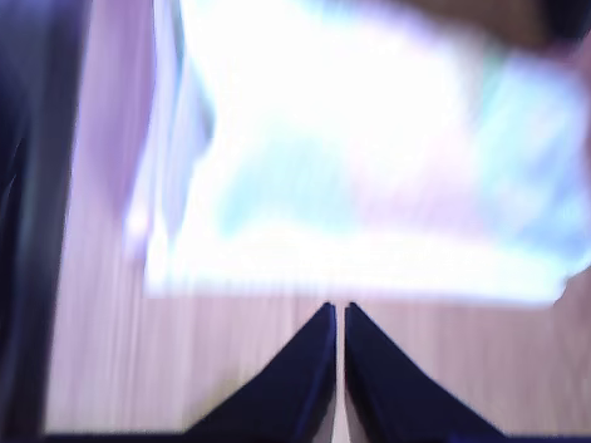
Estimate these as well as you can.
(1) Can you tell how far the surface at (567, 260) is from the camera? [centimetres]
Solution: 32.8 cm
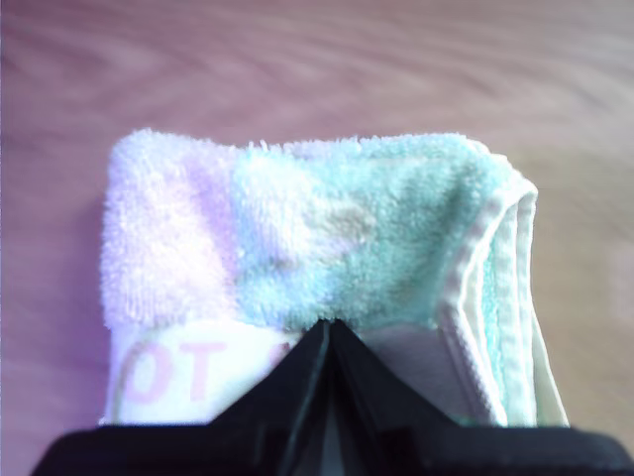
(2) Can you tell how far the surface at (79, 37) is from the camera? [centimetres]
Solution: 15.7 cm
